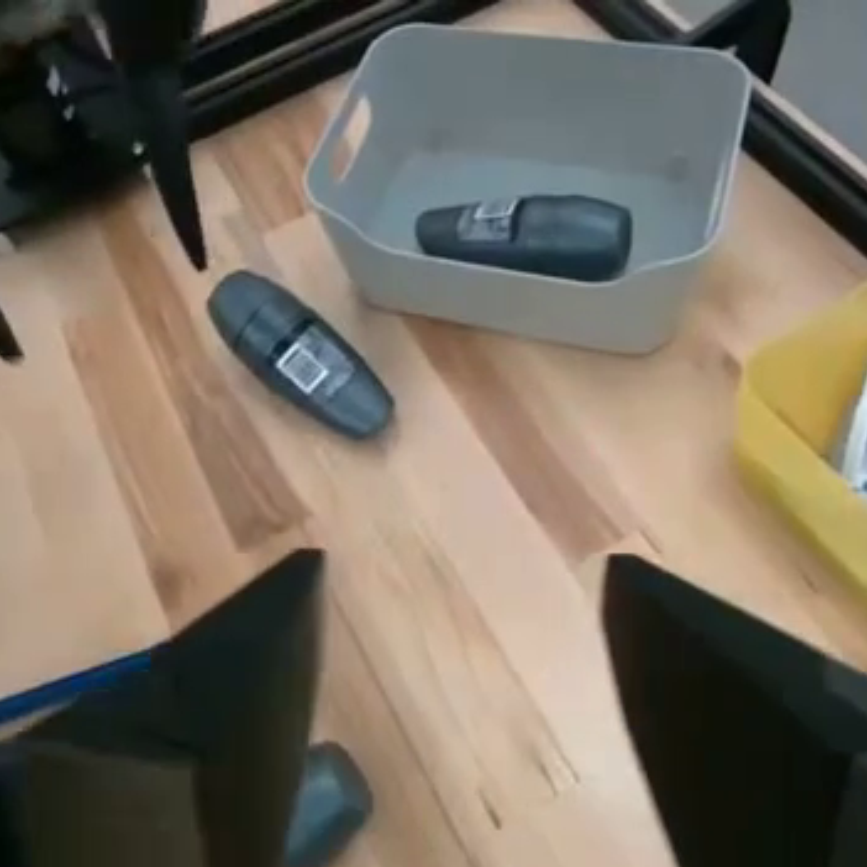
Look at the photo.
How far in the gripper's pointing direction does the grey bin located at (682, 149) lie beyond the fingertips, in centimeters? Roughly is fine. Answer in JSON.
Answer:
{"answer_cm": 36}
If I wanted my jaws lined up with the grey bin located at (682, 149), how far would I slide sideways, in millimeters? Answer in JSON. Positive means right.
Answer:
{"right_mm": 146}
